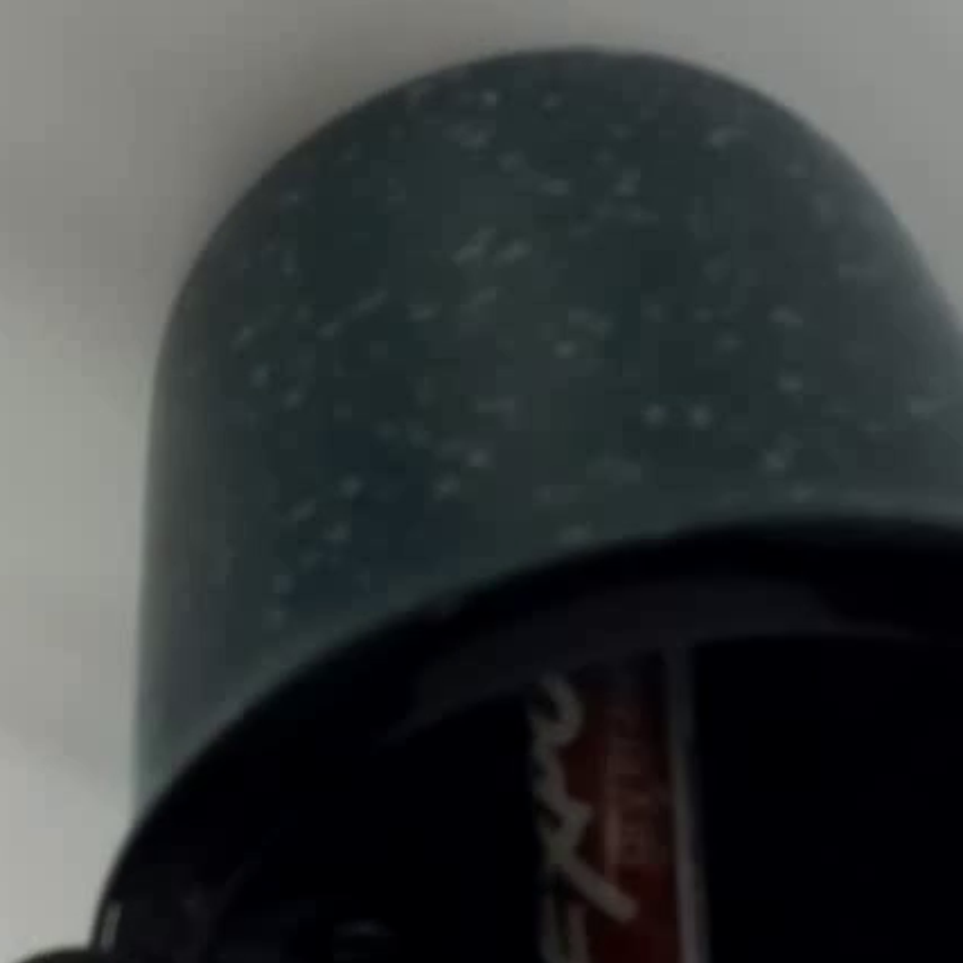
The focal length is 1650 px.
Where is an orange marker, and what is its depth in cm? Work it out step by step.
Pixel: (630, 873)
Edges: (537, 945), (704, 935)
Size in pixels = √((704 − 537)² + (945 − 935)²) = 167 px
Real size ≈ 1.4 cm
Distance from the camera = focal length × real size / size in pixels = 1650 × 1.4 / 167 = 13.8 cm
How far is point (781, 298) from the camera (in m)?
0.136
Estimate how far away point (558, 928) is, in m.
0.139
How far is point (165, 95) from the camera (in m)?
0.176
